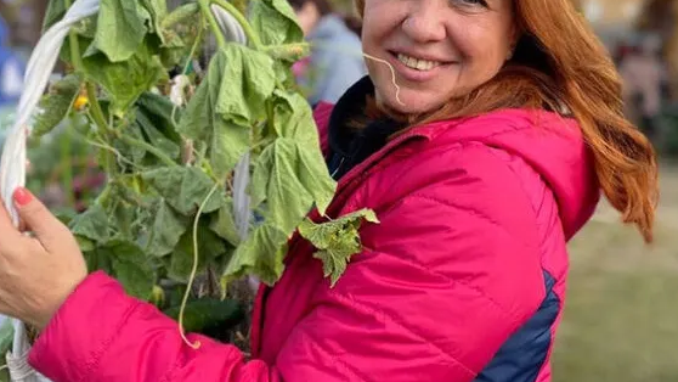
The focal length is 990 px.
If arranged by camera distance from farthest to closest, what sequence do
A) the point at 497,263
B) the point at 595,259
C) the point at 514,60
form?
1. the point at 595,259
2. the point at 514,60
3. the point at 497,263

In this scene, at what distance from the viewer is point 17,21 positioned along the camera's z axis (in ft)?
40.2

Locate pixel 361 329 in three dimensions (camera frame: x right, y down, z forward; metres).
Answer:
(0.03, 0.17, 1.19)

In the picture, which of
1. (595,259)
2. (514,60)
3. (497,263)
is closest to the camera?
(497,263)

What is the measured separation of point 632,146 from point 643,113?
16.3 metres

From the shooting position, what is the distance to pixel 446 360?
1.20 metres

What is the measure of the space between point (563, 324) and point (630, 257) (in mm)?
2614

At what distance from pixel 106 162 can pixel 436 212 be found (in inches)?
23.4

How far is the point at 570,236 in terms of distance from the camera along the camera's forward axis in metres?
1.49

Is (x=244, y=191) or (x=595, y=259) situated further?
(x=595, y=259)

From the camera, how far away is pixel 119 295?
1238 millimetres

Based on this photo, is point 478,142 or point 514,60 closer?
point 478,142

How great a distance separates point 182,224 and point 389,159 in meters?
0.32

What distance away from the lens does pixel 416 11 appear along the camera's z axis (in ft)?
4.57

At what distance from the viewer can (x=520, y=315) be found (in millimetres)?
1250

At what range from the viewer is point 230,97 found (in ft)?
3.89

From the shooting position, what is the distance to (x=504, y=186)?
124 cm

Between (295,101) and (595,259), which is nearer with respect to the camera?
(295,101)

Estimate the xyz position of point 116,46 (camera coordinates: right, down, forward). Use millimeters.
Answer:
(-281, -182, 1249)

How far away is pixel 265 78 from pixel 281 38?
16 centimetres

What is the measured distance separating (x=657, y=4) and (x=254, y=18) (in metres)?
27.8

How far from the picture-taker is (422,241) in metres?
1.20

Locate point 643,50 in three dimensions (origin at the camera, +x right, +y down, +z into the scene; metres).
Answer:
(5.50, -2.54, 17.88)
